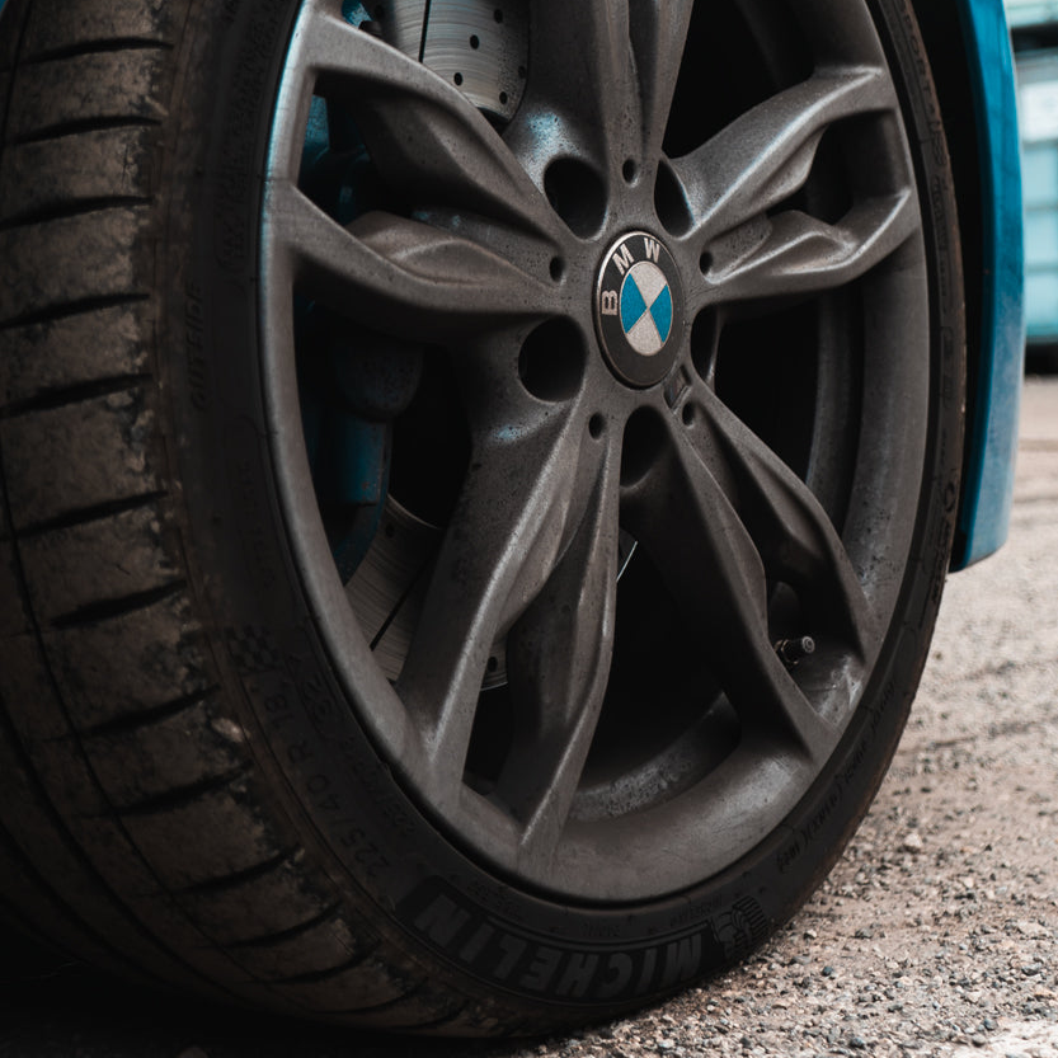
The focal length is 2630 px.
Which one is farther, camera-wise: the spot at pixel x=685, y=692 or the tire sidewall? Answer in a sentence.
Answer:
The spot at pixel x=685, y=692 is further.
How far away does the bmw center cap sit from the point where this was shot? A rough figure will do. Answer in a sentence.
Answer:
That's 1.4 m.
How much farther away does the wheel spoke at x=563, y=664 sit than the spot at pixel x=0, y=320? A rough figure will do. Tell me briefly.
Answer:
0.2 m more distance.
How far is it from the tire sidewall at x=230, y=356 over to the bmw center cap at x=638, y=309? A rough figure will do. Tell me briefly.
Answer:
roughly 0.3 m
